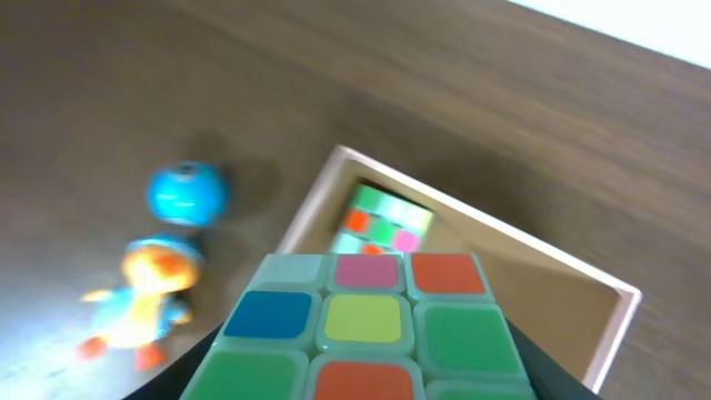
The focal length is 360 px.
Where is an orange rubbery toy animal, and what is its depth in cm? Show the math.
Position in the image: (139, 311)
Endpoints: (129, 348), (151, 236)
Size in the image = √((151 − 129)² + (348 − 236)²) = 114 px
Actual size ≈ 9.6 cm
Distance = focal length × actual size / size in the image = 360 × 9.6 / 114 = 30.3 cm
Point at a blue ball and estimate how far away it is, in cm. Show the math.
Position in the image: (186, 193)
Endpoints: (148, 186), (227, 199)
Size in the image = √((227 − 148)² + (199 − 186)²) = 80 px
Actual size ≈ 6.8 cm
Distance = focal length × actual size / size in the image = 360 × 6.8 / 80 = 30.6 cm
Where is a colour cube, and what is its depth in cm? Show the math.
Position in the image: (386, 222)
Endpoints: (346, 217), (420, 245)
Size in the image = √((420 − 346)² + (245 − 217)²) = 79 px
Actual size ≈ 5.8 cm
Distance = focal length × actual size / size in the image = 360 × 5.8 / 79 = 26.4 cm
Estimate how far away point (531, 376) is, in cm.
6.2
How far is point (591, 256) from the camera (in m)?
0.289
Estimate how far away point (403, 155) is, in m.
0.338
